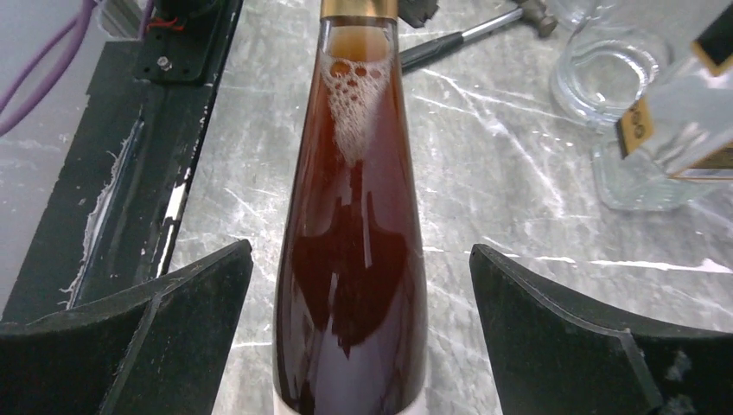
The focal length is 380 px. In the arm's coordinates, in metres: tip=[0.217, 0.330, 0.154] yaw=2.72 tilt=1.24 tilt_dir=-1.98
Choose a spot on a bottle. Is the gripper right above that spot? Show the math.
Bottle: pixel (672, 134)
Going straight down, the gripper lands at: (358, 252)
Error right in the image ≈ 0.180 m
Error up in the image ≈ 0.083 m
Image right, in the arm's axes = (cos(yaw), sin(yaw)) = (cos(2.72), sin(2.72)) = (-0.912, 0.409)
Image up, in the arm's axes = (-sin(yaw), cos(yaw)) = (-0.409, -0.912)
Move = error right · image right + error up · image up = 0.180 · (-0.912, 0.409) + 0.083 · (-0.409, -0.912) = (-0.198, -0.002) m
Goal = tip + move = (0.217, 0.330) + (-0.198, -0.002) = (0.019, 0.328) m
Length of the move = √((-0.198)² + (-0.002)²) = 0.198 m
Lined up (within 0.02 m)? 0.198 ≥ 0.02, so no
